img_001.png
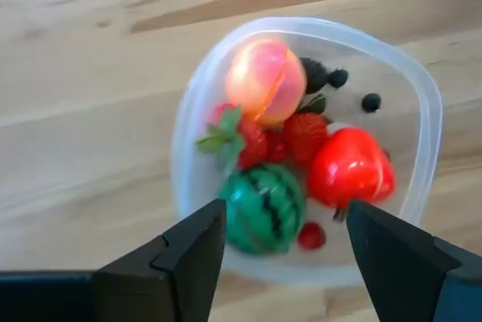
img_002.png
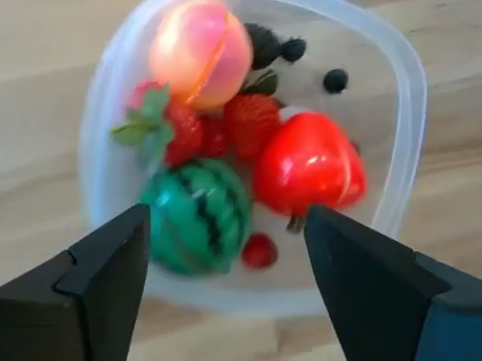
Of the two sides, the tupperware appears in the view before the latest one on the right.
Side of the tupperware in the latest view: right.
